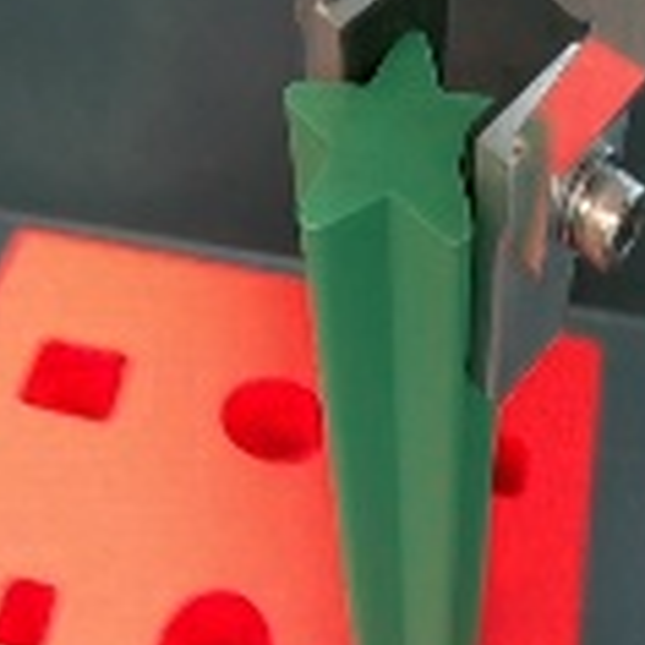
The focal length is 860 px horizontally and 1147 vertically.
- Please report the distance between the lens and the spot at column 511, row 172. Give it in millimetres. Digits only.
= 114
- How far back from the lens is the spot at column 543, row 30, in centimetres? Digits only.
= 32.0
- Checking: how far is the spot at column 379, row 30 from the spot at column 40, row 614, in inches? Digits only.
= 8.1
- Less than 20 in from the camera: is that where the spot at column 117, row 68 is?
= Yes.
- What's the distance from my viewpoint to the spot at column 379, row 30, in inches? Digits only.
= 5.6
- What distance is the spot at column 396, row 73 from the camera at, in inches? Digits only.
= 5.5
